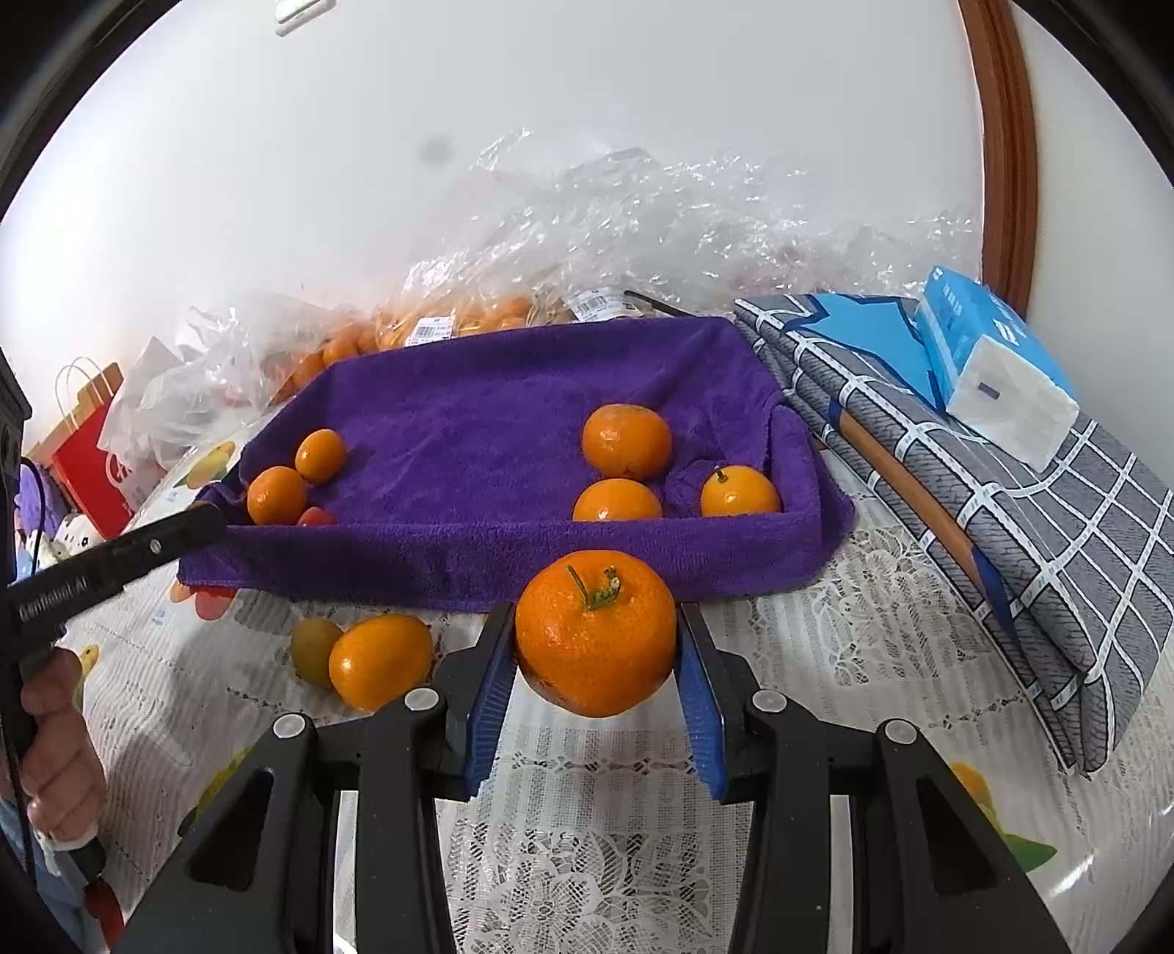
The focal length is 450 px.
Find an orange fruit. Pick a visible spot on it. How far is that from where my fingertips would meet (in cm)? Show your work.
Where the fingertips would meet: at (599, 623), depth ≈ 12.9 cm
Orange fruit: at (593, 630), depth ≈ 10.1 cm
Ahead = object depth - fingertip depth = 10.1 - 12.9 = -2.8 cm
Right of the fingertips ≈ -0.2 cm
Down from the fingertips ≈ -0.6 cm
Straight-line distance = sqrt(ahead^2 + right^2 + down^2) = sqrt((-2.8)^2 + (-0.2)^2 + (-0.6)^2) = 2.9 cm
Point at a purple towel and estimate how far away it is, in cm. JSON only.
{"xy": [454, 494], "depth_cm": 22.7}
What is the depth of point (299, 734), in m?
0.060
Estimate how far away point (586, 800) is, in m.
0.116
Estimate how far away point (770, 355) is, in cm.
26.0
